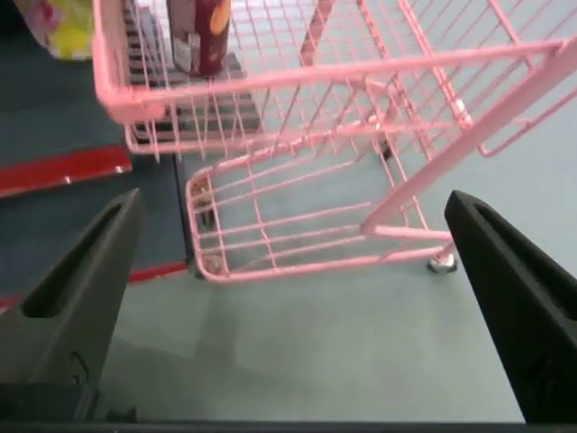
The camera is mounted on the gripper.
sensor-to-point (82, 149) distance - 0.538 meters
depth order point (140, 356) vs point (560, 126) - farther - point (560, 126)
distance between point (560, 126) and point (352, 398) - 0.989 meters
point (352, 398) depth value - 0.888 meters
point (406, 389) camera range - 0.900 meters
